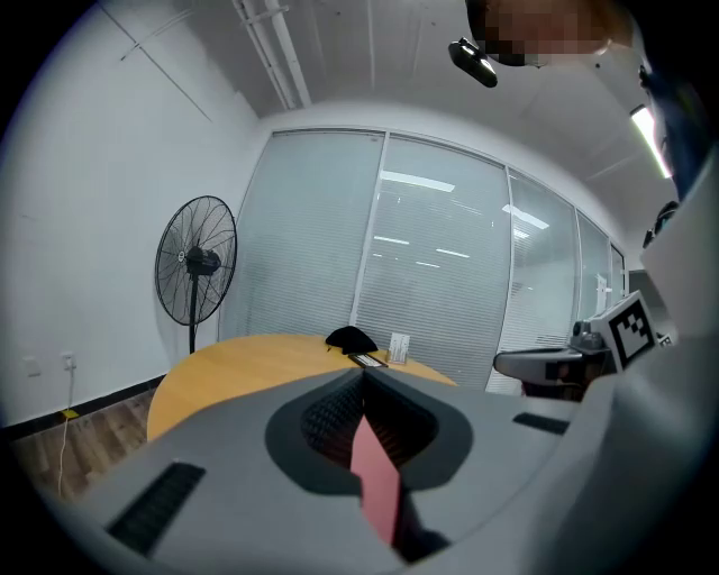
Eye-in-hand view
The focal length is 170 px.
[request] does the surface at x=394, y=166 sit further than 200 cm away from the lens
Reply YES or NO.
[reply] NO
[request] How far does the camera sit from the surface at x=275, y=247? Use centimetres. Number only.
[reply] 108.6
[request] depth from camera for the surface at x=253, y=226
Use centimetres. Number only.
[reply] 110.0
[request] How far away does the surface at x=418, y=252 sit from the point where this was shot? Use centimetres. Number only.
[reply] 103.9
[request] Could you work out the distance between the surface at x=373, y=320 and the surface at x=283, y=199? Use centimetres. Number only.
[reply] 106.5
